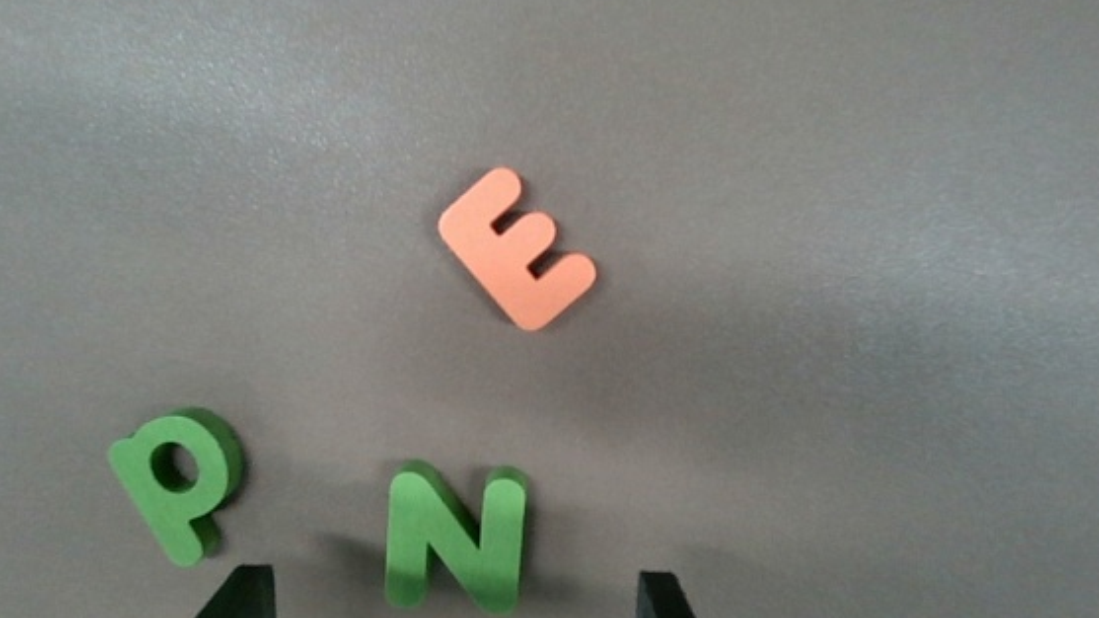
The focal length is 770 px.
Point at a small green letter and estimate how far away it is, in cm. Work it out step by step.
Position in the image: (174, 504)
Opposite edges: (140, 513), (240, 449)
Span in the image = sqrt((240 - 140)^2 + (513 - 449)^2) = 119 px
Actual span ≈ 2.6 cm
Distance from the camera = focal length * actual span / span in the image = 770 * 2.6 / 119 = 16.8 cm
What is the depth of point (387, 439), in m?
0.173
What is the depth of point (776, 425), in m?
0.170
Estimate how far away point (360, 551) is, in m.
0.177
